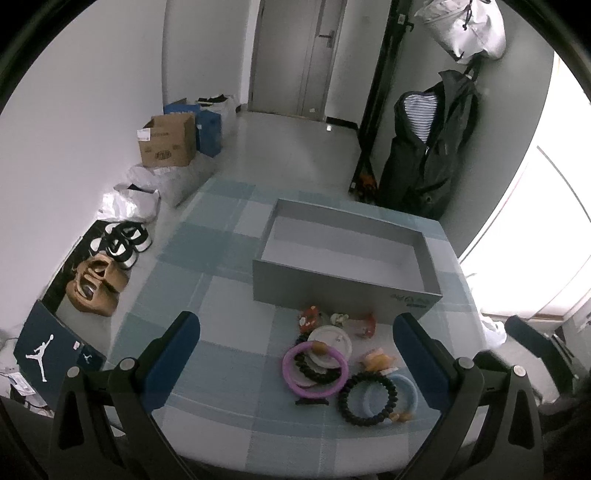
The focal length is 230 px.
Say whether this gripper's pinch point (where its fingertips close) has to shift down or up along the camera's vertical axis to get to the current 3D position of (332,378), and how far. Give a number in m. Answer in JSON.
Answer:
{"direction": "down", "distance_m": 0.073}

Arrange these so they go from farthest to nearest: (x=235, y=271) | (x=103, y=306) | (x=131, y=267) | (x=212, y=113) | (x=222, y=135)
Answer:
(x=222, y=135), (x=212, y=113), (x=131, y=267), (x=103, y=306), (x=235, y=271)

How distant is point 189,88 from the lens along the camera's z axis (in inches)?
44.04

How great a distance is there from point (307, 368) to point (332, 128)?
7.830 ft

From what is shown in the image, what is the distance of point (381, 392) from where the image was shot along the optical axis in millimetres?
172

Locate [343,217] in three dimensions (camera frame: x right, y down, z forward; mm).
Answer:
(56, -39, 254)

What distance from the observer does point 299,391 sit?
0.16 metres

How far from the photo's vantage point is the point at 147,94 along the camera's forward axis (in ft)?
2.49

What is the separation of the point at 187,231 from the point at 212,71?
1799 mm

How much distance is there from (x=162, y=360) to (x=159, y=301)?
0.17m

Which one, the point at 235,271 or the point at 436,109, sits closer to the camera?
the point at 235,271

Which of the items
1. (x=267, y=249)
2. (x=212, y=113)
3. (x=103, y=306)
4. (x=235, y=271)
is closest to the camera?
(x=235, y=271)

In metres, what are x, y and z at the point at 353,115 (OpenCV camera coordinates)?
(0.627, -1.471, 2.076)

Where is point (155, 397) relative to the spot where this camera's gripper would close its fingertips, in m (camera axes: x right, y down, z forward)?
(-0.048, 0.015, -0.075)

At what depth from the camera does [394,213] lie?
380 mm

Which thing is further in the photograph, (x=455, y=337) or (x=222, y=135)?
(x=222, y=135)

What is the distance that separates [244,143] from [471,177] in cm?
148.7

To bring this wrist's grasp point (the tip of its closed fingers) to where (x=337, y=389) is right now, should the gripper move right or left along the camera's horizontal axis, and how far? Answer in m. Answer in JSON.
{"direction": "right", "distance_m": 0.035}

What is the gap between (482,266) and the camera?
1.465 feet

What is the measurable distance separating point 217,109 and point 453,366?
155.1cm

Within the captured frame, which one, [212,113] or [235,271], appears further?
[212,113]

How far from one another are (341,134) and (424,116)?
1.80 m

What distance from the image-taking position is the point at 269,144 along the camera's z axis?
153.0 centimetres

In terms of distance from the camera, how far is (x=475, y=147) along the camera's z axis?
382mm

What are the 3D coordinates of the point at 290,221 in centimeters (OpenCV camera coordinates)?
(-0.5, -3.6, 26.8)

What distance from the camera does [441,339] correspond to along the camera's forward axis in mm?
216

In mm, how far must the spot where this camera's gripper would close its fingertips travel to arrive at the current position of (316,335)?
82
